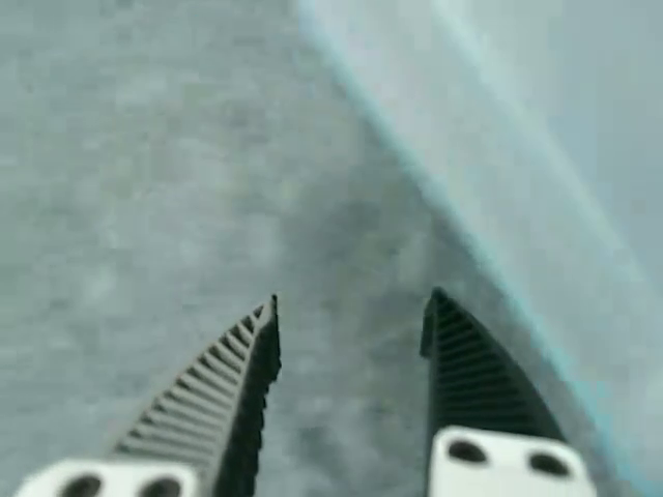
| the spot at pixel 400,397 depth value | 6.0 inches |
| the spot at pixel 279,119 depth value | 6.2 inches |
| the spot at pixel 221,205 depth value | 6.2 inches |
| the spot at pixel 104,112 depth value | 6.3 inches |
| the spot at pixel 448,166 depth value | 6.2 inches |
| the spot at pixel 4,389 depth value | 6.3 inches |
